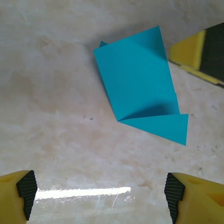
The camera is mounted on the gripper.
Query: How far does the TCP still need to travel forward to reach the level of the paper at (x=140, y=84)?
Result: Approximately 17.0 cm
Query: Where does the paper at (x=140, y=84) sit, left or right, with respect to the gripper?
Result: Right
